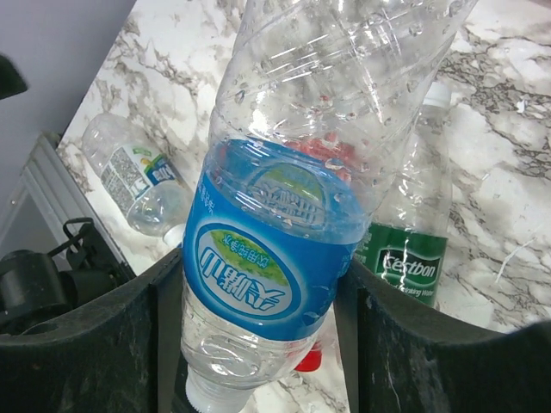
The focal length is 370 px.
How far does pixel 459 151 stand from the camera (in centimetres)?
29.8

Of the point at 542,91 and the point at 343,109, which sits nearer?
the point at 343,109

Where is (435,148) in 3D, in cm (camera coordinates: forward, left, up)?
(30.7, -13.2, 4.8)

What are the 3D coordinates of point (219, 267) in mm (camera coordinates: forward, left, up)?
(109, 16, -18)

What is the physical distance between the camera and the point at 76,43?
52.7cm

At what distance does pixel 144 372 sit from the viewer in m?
0.09

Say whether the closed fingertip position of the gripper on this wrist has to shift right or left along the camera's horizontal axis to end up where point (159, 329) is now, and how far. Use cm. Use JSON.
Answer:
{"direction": "left", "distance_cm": 2.6}

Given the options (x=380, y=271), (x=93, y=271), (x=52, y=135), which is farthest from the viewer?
(x=52, y=135)

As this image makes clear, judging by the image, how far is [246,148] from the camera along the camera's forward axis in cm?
10.8

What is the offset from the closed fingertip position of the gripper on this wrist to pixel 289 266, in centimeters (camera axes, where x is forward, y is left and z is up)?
(-4.5, -1.0, 0.3)

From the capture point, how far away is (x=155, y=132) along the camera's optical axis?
1.550 feet

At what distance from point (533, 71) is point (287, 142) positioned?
266 mm

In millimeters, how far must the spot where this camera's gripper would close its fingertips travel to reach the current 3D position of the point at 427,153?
217

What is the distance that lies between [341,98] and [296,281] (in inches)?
2.18

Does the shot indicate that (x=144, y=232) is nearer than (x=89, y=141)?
Yes

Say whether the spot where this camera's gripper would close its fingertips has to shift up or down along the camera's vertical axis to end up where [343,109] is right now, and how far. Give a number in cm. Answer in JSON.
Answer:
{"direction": "up", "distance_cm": 4.8}

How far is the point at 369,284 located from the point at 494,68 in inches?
10.60

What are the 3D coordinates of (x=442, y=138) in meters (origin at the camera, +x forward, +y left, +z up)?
(0.305, -0.136, 0.055)

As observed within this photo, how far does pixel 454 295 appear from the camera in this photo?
0.967 feet

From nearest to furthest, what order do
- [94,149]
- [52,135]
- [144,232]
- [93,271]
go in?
[144,232] < [94,149] < [93,271] < [52,135]

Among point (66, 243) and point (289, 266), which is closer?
point (289, 266)

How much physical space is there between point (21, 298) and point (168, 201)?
170 mm

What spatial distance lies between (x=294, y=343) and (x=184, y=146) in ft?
1.21

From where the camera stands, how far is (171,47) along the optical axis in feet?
1.53

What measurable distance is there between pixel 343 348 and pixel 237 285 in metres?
0.04

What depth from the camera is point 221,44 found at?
1.396ft

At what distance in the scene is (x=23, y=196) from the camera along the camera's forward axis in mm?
617
